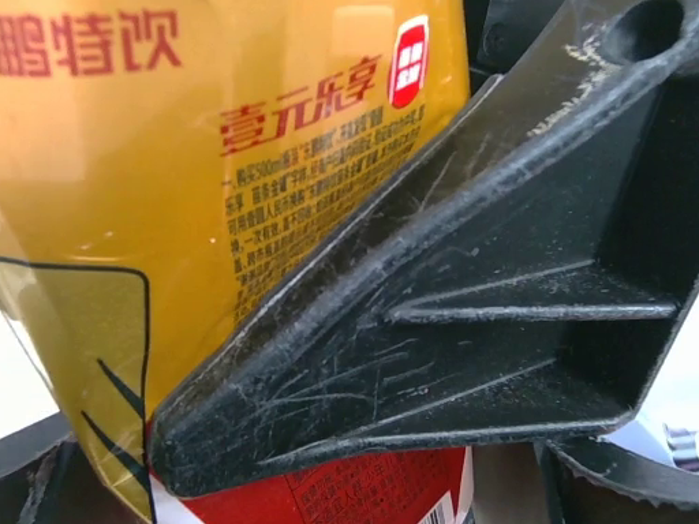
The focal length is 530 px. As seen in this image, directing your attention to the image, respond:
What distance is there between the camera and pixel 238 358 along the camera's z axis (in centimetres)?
6.3

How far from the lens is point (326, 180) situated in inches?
2.59

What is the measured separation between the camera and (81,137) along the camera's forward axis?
0.048m

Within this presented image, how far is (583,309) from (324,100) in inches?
1.84

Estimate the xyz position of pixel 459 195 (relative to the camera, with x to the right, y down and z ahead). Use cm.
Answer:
(1.3, -0.8, 6.1)

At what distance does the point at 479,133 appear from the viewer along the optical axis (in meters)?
0.064

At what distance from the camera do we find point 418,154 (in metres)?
0.067

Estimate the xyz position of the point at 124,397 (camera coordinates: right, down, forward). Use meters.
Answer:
(-0.027, 0.016, 0.062)

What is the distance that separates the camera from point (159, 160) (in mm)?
52

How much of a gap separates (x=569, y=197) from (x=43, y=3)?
0.211 ft

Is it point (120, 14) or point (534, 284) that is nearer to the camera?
point (120, 14)

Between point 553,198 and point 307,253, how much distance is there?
0.034 meters

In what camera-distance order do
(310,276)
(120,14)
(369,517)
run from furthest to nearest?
1. (369,517)
2. (310,276)
3. (120,14)

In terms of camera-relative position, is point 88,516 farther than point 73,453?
No

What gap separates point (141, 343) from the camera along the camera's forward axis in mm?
60

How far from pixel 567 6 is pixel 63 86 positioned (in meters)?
0.058

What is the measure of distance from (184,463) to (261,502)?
0.021 metres

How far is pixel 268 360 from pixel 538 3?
0.272ft

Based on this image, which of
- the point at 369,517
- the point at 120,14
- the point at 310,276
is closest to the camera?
the point at 120,14

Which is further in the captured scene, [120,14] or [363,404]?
[363,404]

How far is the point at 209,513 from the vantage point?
75 millimetres

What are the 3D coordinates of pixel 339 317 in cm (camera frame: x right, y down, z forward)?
(-0.1, 0.7, 6.4)

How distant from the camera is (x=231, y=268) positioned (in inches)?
2.46
